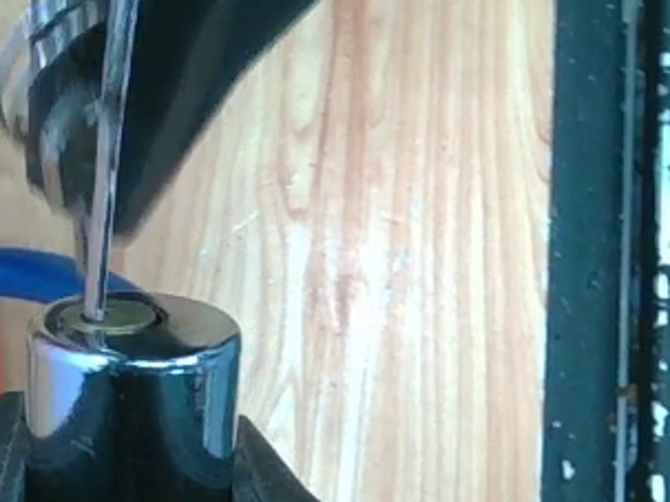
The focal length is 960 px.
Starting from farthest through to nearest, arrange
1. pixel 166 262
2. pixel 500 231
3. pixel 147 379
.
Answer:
1. pixel 500 231
2. pixel 166 262
3. pixel 147 379

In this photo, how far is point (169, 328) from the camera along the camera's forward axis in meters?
0.104

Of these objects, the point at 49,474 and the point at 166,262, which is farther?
the point at 166,262

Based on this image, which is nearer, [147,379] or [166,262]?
[147,379]

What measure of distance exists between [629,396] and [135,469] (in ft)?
0.736

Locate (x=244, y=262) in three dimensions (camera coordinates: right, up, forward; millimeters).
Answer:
(-27, -3, 273)

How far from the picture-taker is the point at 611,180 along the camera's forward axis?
1.019ft

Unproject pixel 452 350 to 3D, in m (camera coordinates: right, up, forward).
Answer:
(0.032, -0.029, 0.280)

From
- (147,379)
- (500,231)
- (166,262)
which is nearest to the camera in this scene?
(147,379)

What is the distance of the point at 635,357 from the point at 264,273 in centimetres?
11.2

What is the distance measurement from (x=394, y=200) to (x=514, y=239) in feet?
0.119

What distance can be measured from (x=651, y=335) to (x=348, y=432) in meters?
0.095

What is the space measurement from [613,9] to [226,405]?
0.258 meters

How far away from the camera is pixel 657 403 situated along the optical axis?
0.292m

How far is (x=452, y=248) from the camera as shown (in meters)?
0.288

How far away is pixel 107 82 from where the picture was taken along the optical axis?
4.09 inches

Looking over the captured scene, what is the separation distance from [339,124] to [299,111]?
0.040ft

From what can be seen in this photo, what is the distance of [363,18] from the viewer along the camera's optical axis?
0.299 meters

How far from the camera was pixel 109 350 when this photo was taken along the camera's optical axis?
9.6cm

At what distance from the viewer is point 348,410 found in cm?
27.0

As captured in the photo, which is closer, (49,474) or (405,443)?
(49,474)

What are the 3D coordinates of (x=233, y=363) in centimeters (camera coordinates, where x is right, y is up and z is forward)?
(-1.1, -1.2, 10.3)

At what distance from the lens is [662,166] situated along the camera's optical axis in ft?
1.021
